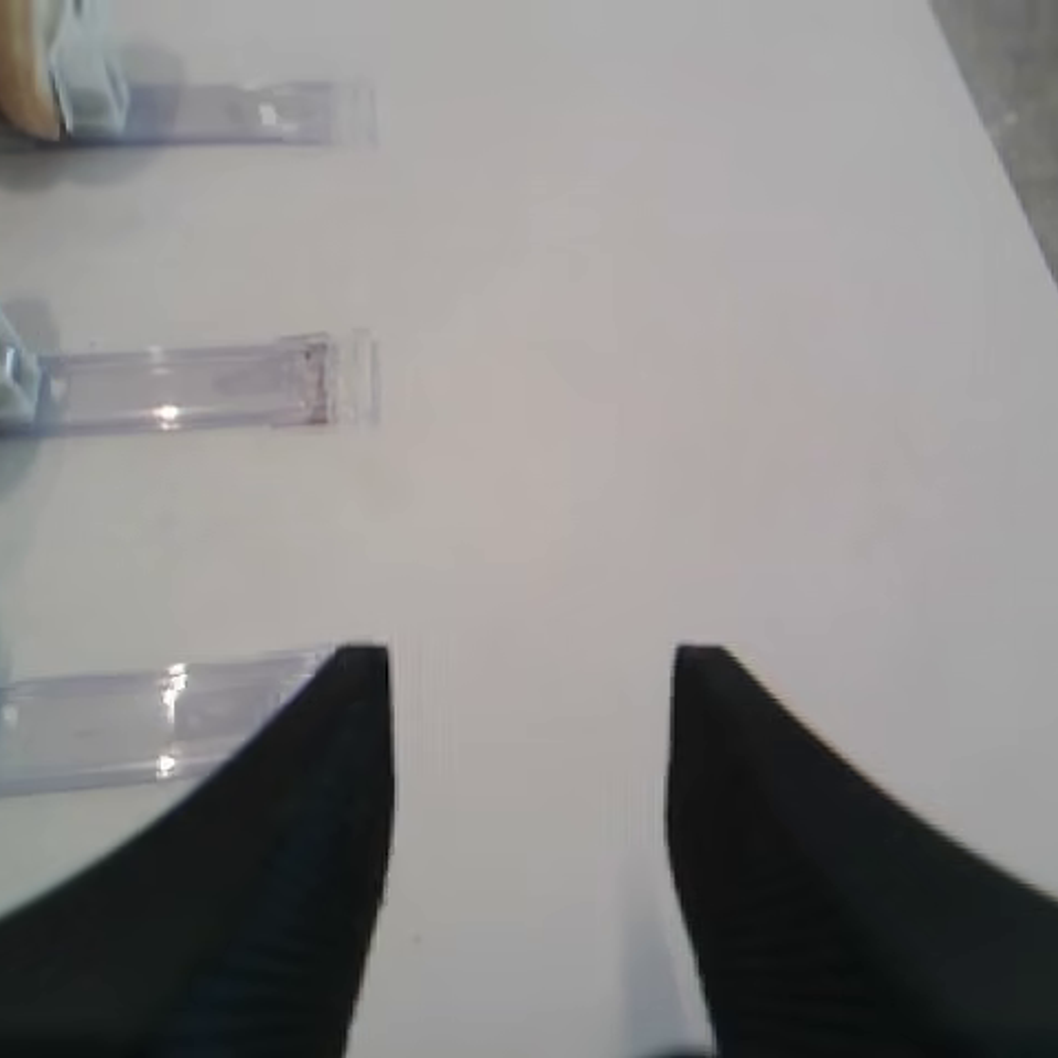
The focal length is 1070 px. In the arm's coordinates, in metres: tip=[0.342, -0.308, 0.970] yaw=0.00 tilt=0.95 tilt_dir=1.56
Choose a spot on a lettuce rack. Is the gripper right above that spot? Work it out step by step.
Lettuce rack: pixel (150, 719)
Going straight down, the gripper lands at: (518, 983)
Gap right in the image ≈ -0.110 m
Gap up in the image ≈ 0.073 m
Image right, in the arm's axes = (cos(yaw), sin(yaw)) = (cos(0.00), sin(0.00)) = (1.000, 0.000)
Image up, in the arm's axes = (-sin(yaw), cos(yaw)) = (0.000, 1.000)
Move = gap right × image right + gap up × image up = -0.110 × (1.000, 0.000) + 0.073 × (0.000, 1.000) = (-0.110, 0.073) m
Goal = tip + move = (0.342, -0.308) + (-0.110, 0.073) = (0.232, -0.235) m
Distance to move = √((-0.110)² + 0.073²) = 0.132 m
Lined up (within 0.02 m)? 0.132 ≥ 0.02, so no
